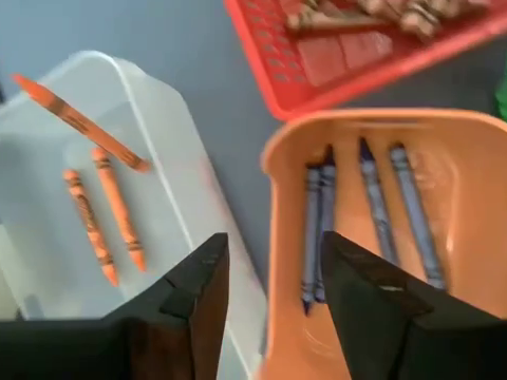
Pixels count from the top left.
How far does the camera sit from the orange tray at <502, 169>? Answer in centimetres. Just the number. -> 13.5
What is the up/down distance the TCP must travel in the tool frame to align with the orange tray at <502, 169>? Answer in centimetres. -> up: 1.5
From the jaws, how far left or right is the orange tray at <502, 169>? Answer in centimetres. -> right: 9.2
